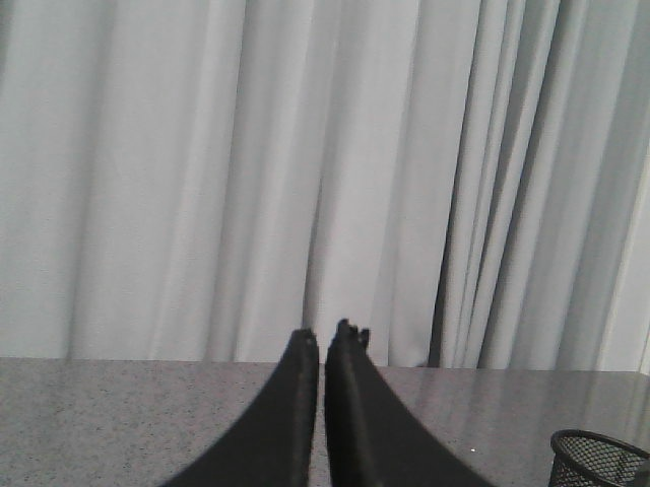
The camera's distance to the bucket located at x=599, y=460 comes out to 0.397 m.
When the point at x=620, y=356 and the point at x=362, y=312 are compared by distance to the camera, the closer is the point at x=362, y=312.
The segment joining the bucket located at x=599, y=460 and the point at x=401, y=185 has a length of 0.467 m.
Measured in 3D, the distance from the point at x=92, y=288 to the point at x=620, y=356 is 0.995 m.
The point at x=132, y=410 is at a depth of 0.498 m.
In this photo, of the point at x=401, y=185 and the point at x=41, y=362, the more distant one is the point at x=401, y=185.
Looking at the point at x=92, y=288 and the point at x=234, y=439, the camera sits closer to the point at x=234, y=439.
